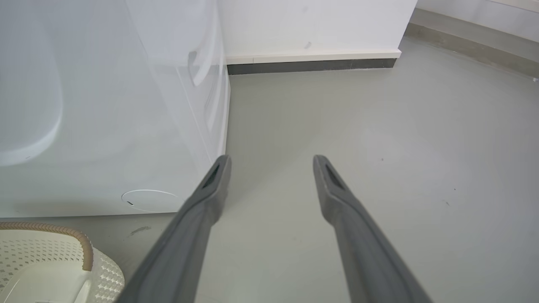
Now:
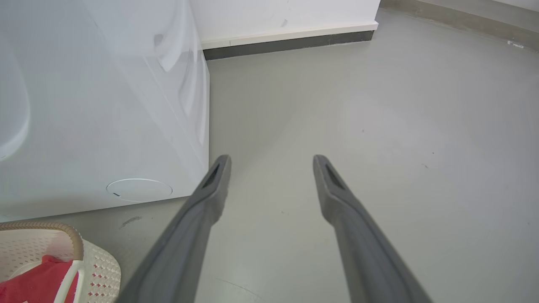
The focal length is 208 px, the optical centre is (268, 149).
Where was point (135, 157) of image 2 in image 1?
[155, 169]
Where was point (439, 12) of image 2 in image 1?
[463, 44]
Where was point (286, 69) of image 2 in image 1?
[307, 90]
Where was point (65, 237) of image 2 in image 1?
[76, 244]
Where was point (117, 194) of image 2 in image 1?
[130, 203]
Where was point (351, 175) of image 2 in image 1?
[368, 205]
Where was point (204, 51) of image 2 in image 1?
[228, 66]
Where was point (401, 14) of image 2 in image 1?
[424, 44]
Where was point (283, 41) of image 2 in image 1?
[305, 62]
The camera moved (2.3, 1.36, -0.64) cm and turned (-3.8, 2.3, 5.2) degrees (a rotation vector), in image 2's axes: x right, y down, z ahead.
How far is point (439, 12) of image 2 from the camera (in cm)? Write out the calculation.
Match in image 1: (463, 44)
Lens distortion: too large to triangulate
Estimated depth: about 94.9 cm
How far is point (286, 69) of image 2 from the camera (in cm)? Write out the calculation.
Match in image 1: (307, 90)
Lens distortion: small
With the camera's turn undone = (307, 90) rotated by (3.8, -2.3, -5.2) degrees = (293, 72)
Shift in x = 293 - 286 = 7 px, too small to triangulate
Estimated depth: about 78.1 cm
